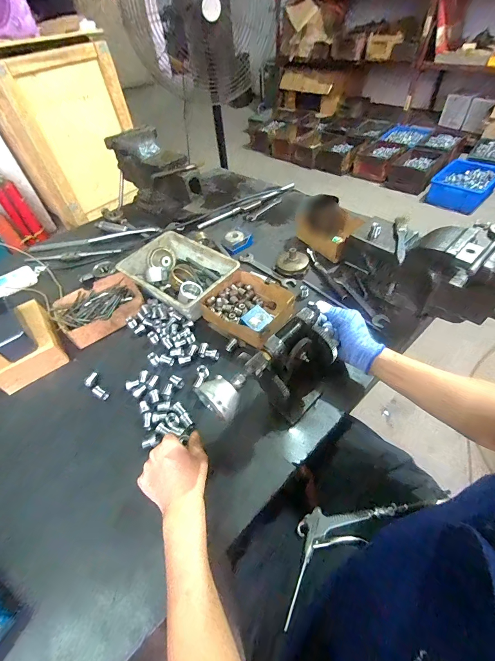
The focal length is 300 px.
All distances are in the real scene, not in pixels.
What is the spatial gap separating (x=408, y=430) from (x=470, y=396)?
30.06 inches

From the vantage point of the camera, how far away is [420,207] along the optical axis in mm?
2264

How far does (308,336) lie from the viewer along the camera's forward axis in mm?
421

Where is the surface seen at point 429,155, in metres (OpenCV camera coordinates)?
(1.381, -1.324, 2.288)

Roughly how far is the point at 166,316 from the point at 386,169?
238.0 centimetres

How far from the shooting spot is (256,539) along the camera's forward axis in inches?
19.53

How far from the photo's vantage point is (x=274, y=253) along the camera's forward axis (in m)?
0.856

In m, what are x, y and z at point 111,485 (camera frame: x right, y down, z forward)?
(-0.212, 0.241, 0.471)

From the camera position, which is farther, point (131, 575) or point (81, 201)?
point (81, 201)

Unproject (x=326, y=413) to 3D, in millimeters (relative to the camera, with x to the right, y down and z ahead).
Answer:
(131, 138, 500)

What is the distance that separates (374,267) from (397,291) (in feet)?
0.221

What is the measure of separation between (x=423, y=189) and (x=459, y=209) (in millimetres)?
289

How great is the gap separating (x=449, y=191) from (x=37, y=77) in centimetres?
252.3

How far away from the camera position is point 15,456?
0.491 m

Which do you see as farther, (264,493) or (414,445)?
(414,445)

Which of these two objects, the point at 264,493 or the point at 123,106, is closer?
the point at 264,493

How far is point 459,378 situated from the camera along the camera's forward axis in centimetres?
43.0

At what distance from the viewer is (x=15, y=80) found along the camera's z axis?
4.909 ft

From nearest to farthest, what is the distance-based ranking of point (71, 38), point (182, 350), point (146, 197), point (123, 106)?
point (182, 350) < point (146, 197) < point (71, 38) < point (123, 106)

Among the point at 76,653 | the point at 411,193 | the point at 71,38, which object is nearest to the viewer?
the point at 76,653

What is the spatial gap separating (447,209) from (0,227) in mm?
3056

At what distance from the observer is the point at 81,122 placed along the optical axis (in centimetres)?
177.9

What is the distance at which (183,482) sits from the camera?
367 millimetres
